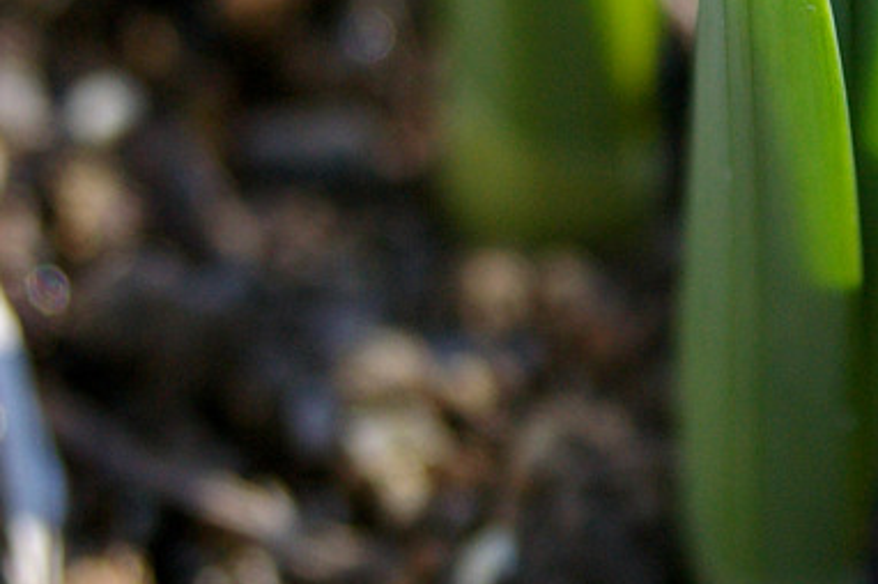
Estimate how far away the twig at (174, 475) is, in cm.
64.3
